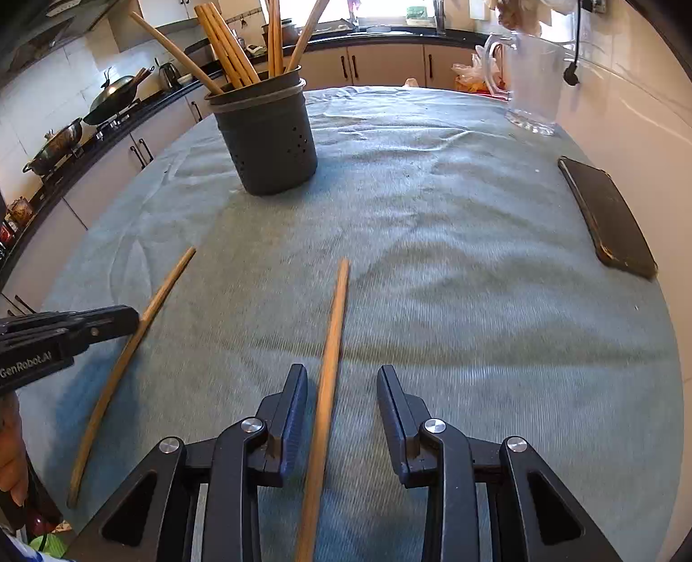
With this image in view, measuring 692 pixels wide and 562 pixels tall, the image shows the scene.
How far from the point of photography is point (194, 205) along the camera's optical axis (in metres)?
0.25

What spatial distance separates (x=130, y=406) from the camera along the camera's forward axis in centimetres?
12.5

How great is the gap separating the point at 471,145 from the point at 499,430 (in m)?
0.27

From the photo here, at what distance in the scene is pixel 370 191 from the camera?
21.5cm

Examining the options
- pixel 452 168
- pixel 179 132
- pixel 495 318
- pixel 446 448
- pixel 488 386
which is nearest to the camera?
pixel 446 448

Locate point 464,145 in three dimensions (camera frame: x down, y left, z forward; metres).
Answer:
(-0.146, -0.127, 0.252)

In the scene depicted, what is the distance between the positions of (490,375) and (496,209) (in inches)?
5.20

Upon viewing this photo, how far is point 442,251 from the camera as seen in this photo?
0.17 meters

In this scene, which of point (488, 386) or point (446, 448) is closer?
point (446, 448)

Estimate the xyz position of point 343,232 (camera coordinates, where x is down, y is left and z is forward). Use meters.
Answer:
(-0.034, 0.002, 0.189)

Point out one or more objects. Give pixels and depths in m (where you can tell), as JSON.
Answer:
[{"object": "holder", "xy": [267, 142], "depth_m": 0.191}, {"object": "green towel", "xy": [480, 260], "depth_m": 0.160}, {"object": "glass mug", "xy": [531, 79]}, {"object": "black phone", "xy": [609, 218]}]

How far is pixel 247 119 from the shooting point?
0.17m

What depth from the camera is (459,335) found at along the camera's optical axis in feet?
0.44

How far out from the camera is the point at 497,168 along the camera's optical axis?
0.22m

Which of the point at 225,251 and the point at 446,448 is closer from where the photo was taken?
the point at 446,448

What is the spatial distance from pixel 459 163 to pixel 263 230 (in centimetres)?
18.6

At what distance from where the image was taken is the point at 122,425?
117 millimetres

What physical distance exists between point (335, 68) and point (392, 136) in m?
1.25
